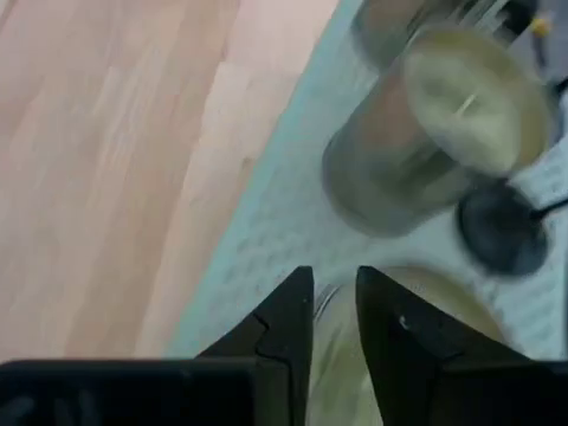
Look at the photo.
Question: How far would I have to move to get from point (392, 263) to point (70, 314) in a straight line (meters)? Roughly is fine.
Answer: My estimate is 0.24 m.

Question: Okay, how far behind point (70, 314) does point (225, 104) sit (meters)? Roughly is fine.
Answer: Approximately 0.09 m.

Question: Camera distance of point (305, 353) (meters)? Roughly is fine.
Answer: Point (305, 353) sits about 0.08 m away.

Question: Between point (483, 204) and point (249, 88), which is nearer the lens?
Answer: The closer one is point (483, 204).

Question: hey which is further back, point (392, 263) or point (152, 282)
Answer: I'd go with point (152, 282).

